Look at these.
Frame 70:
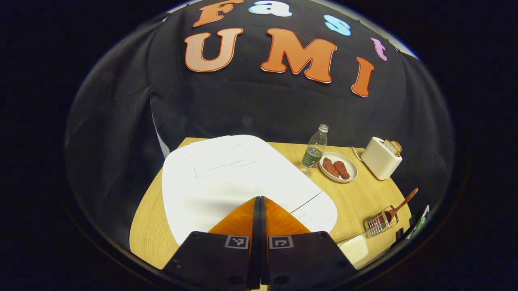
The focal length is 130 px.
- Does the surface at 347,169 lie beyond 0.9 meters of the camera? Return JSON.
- {"estimate": false}
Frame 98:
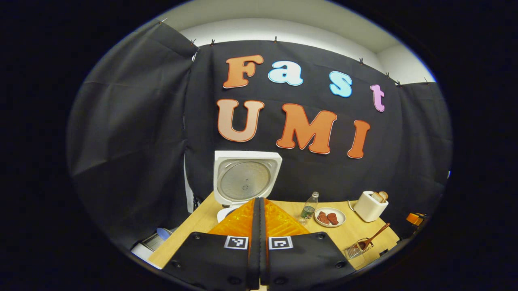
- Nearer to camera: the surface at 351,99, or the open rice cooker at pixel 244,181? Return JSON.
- {"estimate": "open rice cooker at pixel 244,181"}
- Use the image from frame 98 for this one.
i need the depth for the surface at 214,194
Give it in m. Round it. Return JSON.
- {"estimate_m": 0.40}
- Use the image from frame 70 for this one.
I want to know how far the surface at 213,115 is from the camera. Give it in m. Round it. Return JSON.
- {"estimate_m": 0.67}
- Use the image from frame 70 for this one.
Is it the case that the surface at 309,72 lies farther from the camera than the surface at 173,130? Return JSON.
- {"estimate": false}
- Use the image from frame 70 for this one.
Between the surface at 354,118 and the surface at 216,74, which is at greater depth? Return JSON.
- {"estimate": "surface at 354,118"}
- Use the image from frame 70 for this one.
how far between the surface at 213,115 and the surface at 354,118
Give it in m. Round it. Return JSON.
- {"estimate_m": 0.86}
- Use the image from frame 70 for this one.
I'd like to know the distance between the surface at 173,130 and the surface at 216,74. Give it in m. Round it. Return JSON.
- {"estimate_m": 0.51}
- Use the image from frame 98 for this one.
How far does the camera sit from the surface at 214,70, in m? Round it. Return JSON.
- {"estimate_m": 0.77}
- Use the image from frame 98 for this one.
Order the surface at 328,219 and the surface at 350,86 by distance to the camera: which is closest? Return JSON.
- {"estimate": "surface at 328,219"}
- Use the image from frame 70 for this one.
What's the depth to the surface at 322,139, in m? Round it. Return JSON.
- {"estimate_m": 0.36}
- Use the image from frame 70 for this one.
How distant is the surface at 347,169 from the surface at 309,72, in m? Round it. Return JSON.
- {"estimate_m": 0.55}
